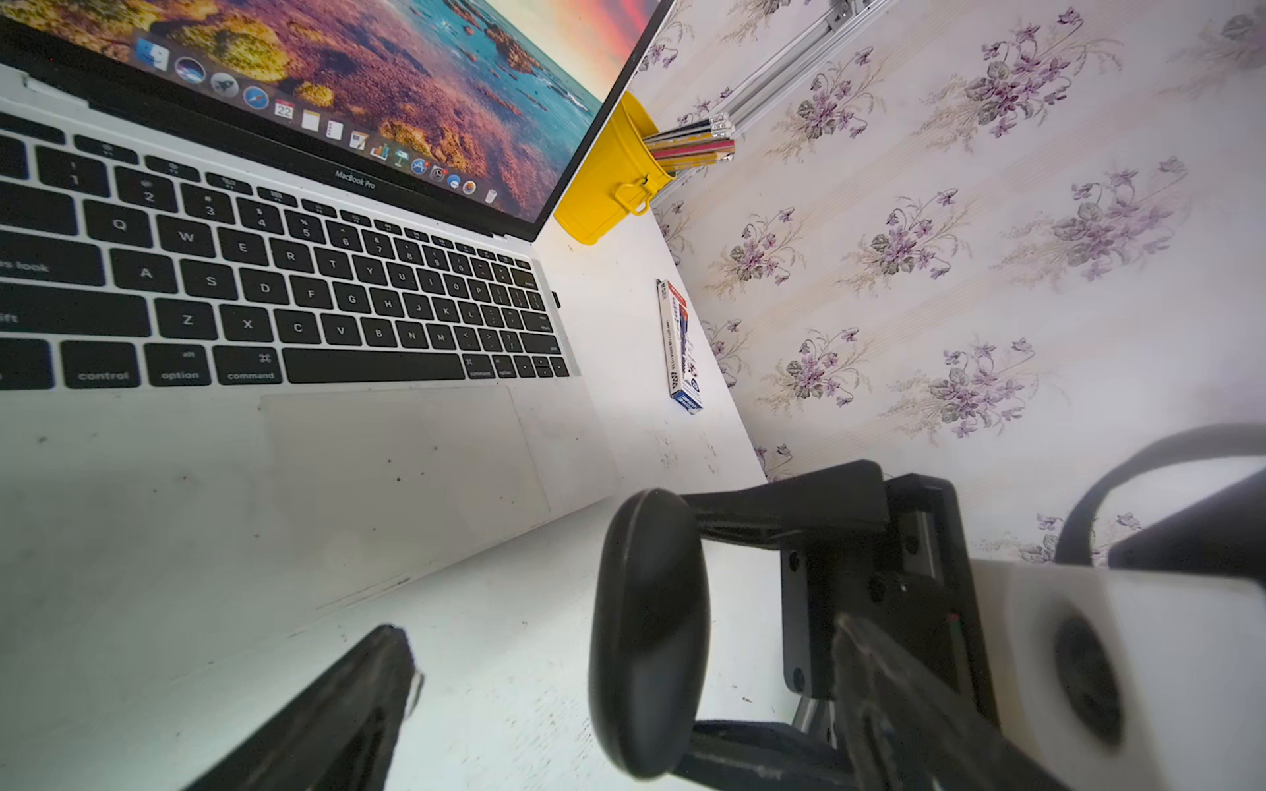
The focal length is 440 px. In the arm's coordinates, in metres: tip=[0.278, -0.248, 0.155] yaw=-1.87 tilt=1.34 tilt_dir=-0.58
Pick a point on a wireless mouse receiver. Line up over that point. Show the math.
Wireless mouse receiver: pixel (555, 298)
Going straight down, the gripper lands at: (333, 716)
Gap right in the picture ≈ 0.063 m
Gap up in the picture ≈ 0.292 m
Picture right, in the arm's axes = (cos(yaw), sin(yaw)) = (cos(-1.87), sin(-1.87)) = (-0.295, -0.956)
Picture up, in the arm's axes = (-sin(yaw), cos(yaw)) = (0.956, -0.295)
Move = gap right · picture right + gap up · picture up = 0.063 · (-0.295, -0.956) + 0.292 · (0.956, -0.295) = (0.261, -0.146) m
Target = tip + move = (0.278, -0.248) + (0.261, -0.146) = (0.539, -0.394) m
Distance to move = √(0.261² + (-0.146)²) = 0.299 m
Lined up already (within 0.02 m)? 0.299 ≥ 0.02, so no
